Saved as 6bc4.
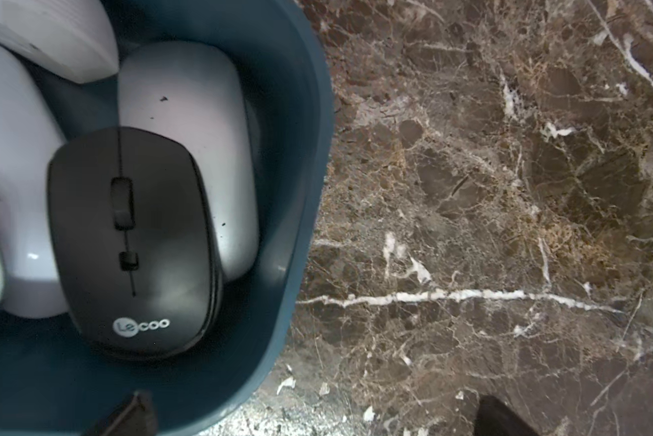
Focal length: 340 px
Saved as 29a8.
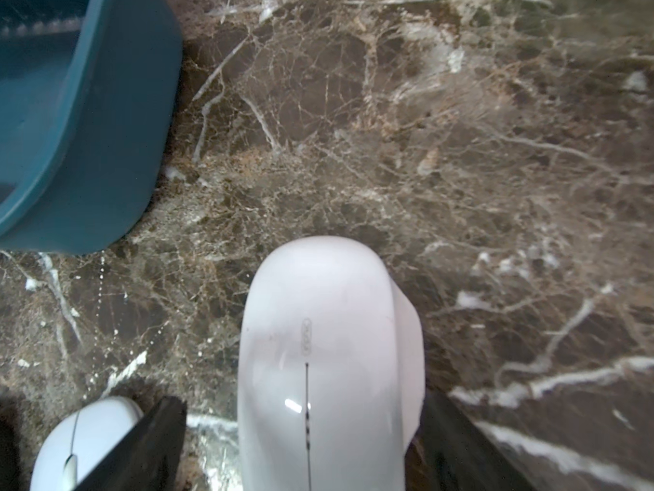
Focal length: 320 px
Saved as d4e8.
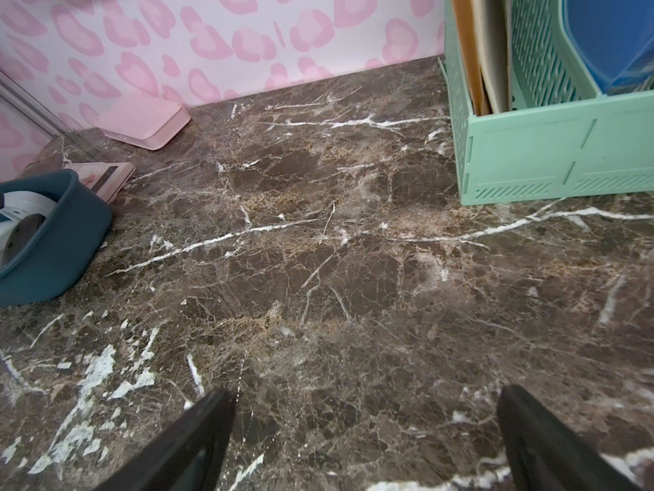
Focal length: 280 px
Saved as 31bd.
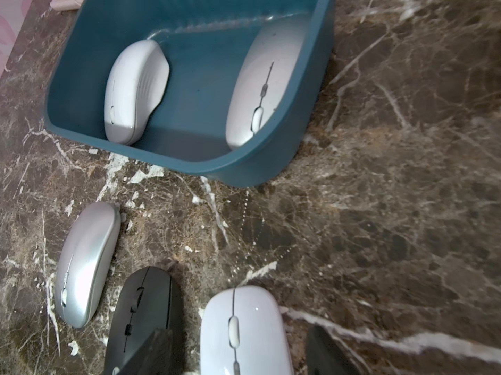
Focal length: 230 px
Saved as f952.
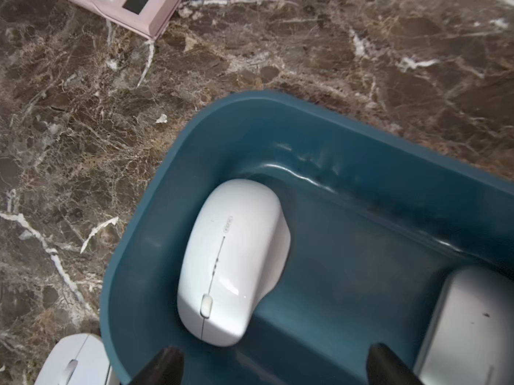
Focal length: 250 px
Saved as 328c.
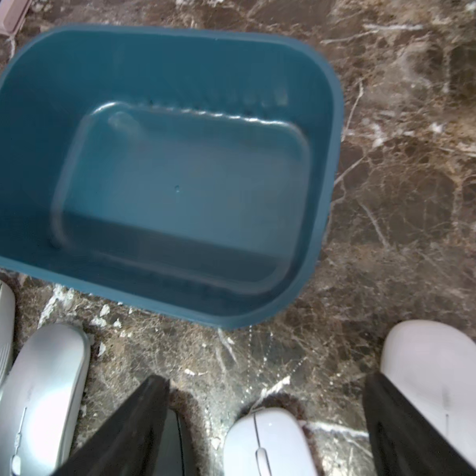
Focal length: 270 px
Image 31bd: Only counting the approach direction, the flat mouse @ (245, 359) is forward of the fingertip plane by 20 millimeters.
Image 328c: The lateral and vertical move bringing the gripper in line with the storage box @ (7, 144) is 191 millimeters left and 58 millimeters up.
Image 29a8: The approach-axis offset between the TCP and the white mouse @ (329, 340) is 18 millimeters.
